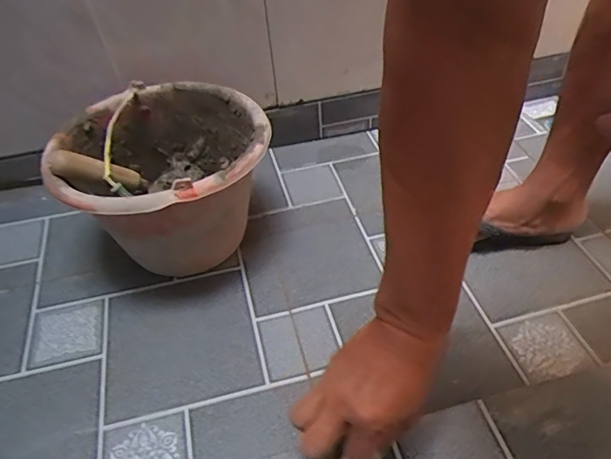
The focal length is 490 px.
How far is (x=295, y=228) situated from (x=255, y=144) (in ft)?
0.67

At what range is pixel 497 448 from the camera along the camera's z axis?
0.46m

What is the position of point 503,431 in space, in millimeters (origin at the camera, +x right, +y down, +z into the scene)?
(190, 194, 468)

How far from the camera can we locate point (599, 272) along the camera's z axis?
2.306ft

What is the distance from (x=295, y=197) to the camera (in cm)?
85.6

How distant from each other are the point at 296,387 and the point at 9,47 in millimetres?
659

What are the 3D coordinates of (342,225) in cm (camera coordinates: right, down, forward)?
(6.1, -0.6, 79.5)

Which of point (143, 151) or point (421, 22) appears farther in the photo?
point (143, 151)

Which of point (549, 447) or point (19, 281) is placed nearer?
point (549, 447)

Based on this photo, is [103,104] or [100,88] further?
[100,88]

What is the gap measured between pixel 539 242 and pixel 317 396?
484mm

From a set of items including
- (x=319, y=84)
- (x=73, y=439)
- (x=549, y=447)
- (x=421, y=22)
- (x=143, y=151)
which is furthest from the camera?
(x=319, y=84)

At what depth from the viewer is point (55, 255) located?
77.6cm

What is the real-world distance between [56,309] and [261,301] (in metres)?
0.29

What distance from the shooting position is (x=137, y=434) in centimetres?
56.8

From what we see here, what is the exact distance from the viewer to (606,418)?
0.48 metres

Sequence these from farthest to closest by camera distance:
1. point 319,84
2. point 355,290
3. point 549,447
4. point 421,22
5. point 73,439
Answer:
point 319,84 → point 355,290 → point 73,439 → point 549,447 → point 421,22

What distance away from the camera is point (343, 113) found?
3.066ft

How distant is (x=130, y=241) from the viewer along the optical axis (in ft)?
2.08

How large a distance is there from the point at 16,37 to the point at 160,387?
1.798 feet

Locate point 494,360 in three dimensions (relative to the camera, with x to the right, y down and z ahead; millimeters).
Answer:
(242, 168, 624)

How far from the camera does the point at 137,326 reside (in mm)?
673

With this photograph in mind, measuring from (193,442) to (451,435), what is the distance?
11.21 inches
